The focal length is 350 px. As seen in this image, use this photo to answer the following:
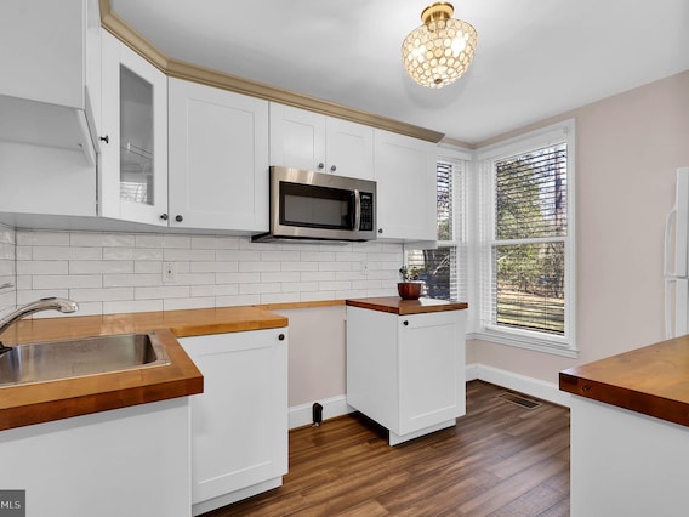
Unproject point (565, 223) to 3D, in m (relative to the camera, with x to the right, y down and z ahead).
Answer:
(1.81, -0.28, 2.96)

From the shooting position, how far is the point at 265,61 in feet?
6.83

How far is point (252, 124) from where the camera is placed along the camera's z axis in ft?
6.68

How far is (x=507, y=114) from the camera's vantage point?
298 cm

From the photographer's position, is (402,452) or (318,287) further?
(318,287)

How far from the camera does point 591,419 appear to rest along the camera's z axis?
82 cm

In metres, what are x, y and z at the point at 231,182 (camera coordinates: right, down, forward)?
(-0.65, -0.43, 1.97)

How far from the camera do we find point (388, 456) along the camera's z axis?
85.6 inches

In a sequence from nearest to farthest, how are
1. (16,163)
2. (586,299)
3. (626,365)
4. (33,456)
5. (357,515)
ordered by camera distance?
(33,456) < (626,365) < (16,163) < (357,515) < (586,299)

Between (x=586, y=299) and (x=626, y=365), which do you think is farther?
(x=586, y=299)

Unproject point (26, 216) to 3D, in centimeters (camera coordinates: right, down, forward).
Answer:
(-128, -17, 135)

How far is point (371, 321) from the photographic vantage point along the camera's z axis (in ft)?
8.13

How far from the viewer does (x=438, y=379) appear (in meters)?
2.43

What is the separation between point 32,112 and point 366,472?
85.8 inches

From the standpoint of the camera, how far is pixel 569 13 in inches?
69.9

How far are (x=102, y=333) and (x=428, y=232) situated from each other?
89.6 inches

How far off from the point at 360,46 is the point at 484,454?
99.8 inches

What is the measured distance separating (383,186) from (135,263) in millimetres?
1721

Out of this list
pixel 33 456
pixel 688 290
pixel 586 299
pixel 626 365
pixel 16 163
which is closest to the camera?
pixel 33 456

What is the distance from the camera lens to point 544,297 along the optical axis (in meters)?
3.14

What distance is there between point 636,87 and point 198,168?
301cm

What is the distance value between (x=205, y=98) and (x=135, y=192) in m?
0.66

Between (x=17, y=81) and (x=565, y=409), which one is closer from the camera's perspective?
(x=17, y=81)
